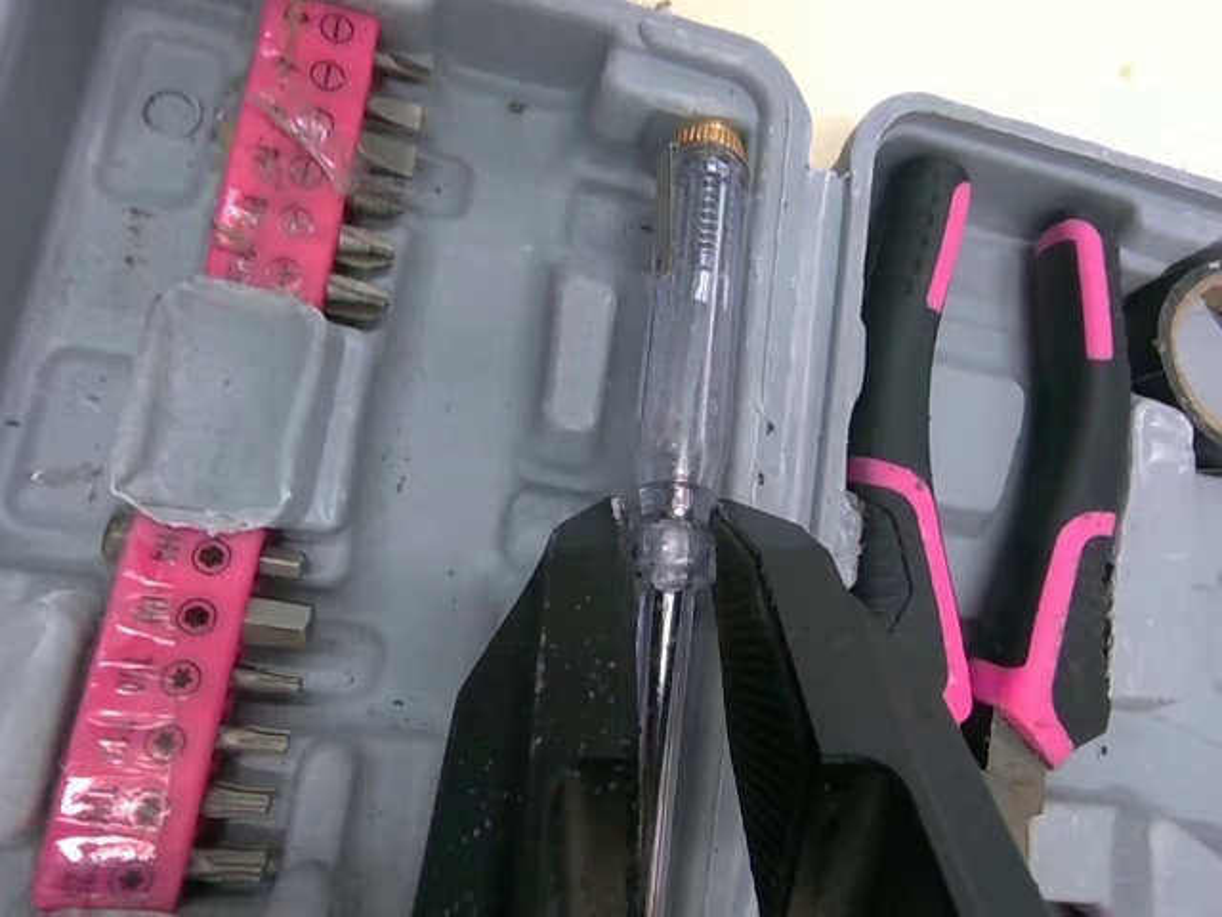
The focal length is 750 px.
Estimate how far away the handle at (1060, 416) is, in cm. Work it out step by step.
True size ≈ 9.3 cm
Edge pixels: (1035, 750), (1076, 217)
Apparent size = √((1076 − 1035)² + (750 − 217)²) = 535 px
Depth = focal length × true size / apparent size = 750 × 9.3 / 535 = 13.0 cm
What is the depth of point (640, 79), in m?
0.116
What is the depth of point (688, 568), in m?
0.098
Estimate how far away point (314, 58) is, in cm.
10.7
